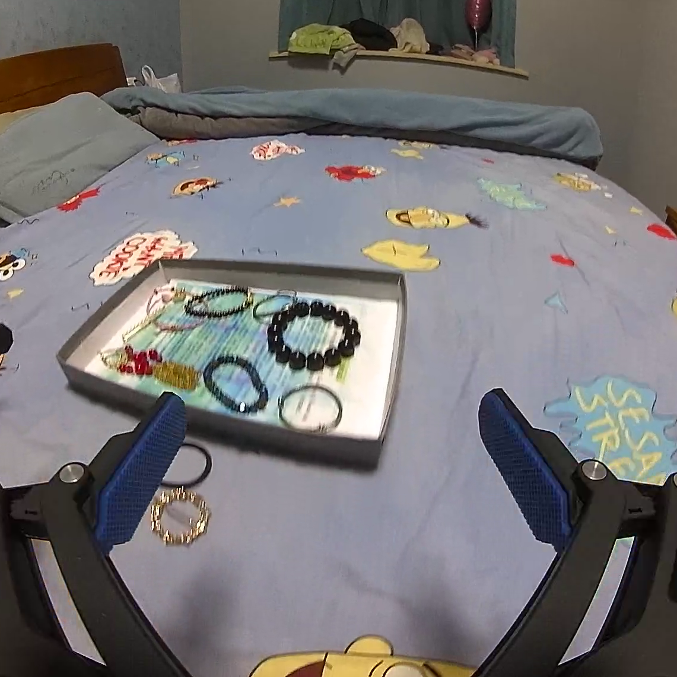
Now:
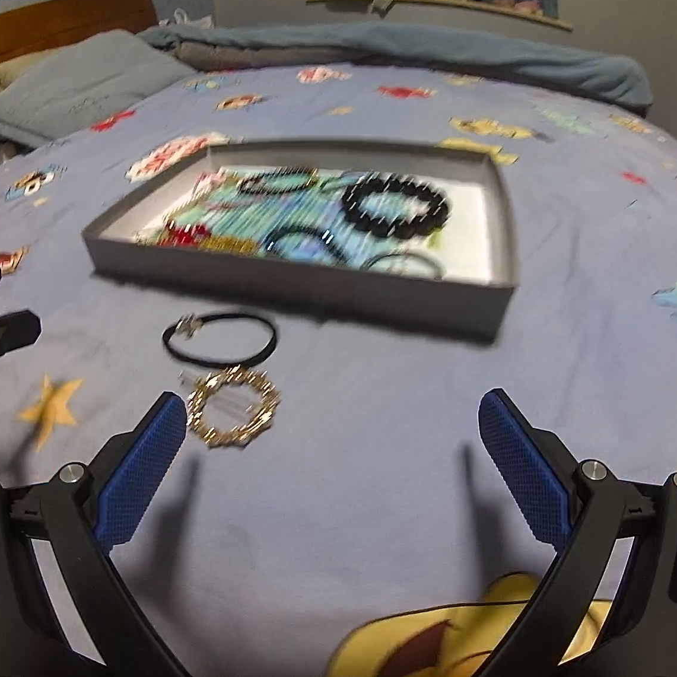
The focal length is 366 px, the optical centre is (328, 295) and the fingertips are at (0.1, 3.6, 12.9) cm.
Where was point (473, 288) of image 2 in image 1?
[350, 440]
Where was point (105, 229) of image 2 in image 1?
[74, 350]
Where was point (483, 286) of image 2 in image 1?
[358, 439]
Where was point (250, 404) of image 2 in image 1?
[191, 517]
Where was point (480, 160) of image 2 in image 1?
[395, 280]
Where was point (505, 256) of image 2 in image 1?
[389, 400]
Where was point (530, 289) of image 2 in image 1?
[416, 418]
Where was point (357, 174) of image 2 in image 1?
[286, 296]
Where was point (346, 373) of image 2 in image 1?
[258, 496]
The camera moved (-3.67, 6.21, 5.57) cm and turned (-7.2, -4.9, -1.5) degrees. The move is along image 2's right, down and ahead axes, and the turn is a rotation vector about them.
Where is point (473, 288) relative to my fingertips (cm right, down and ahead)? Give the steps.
Match in image 1: (350, 440)
Lens distortion: too large to triangulate
Estimated depth ≈ 15.3 cm
Right of the camera ≈ 6.4 cm
Down from the camera ≈ -0.3 cm
From the fingertips = (right, down, depth) − fingertips = (6.4, -0.3, 15.3) − (0.1, 3.6, 12.9) = (6.3, -3.9, 2.4) cm
Would the fingertips close on that exact spot? no
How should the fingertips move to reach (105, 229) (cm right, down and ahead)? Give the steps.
Match in image 1: (74, 350)
Lens distortion: too large to triangulate
Estimated depth ≈ 25.5 cm
Right of the camera ≈ -18.3 cm
Down from the camera ≈ -5.4 cm
From the fingertips = (right, down, depth) − fingertips = (-18.3, -5.4, 25.5) − (0.1, 3.6, 12.9) = (-18.4, -9.0, 12.6) cm
Would the fingertips close on that exact spot? no
